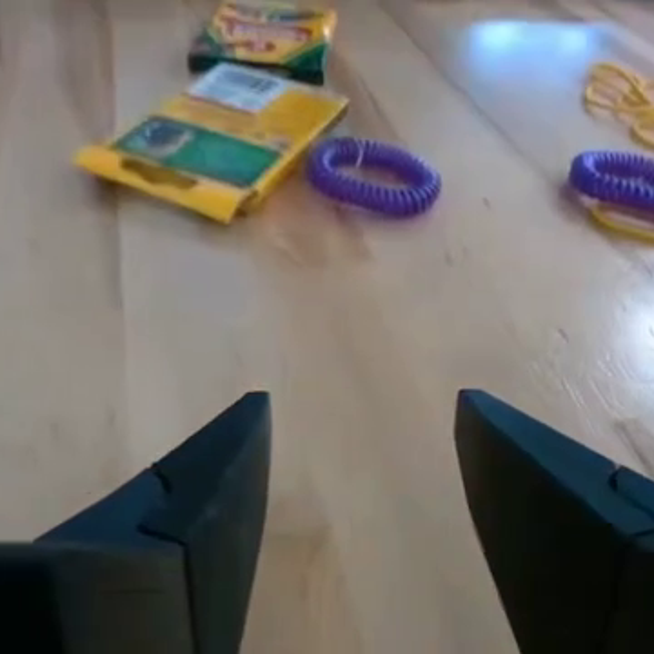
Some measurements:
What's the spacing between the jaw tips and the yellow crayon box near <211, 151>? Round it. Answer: 6 inches
